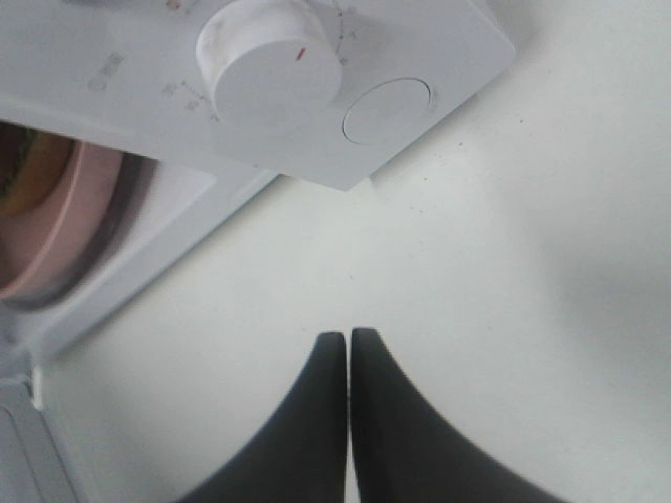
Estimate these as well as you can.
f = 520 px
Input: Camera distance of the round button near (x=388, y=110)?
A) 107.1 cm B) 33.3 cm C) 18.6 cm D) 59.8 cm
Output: C)
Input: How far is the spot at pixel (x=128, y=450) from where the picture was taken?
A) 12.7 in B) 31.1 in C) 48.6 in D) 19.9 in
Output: A)
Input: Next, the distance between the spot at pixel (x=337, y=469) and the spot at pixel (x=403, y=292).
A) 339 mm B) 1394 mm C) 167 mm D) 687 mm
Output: C)
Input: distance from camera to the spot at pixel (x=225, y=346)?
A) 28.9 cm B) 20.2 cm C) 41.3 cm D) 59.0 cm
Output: A)
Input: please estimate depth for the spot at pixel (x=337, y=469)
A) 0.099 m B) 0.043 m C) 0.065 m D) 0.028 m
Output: C)
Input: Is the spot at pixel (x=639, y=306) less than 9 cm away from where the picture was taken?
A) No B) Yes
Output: A)
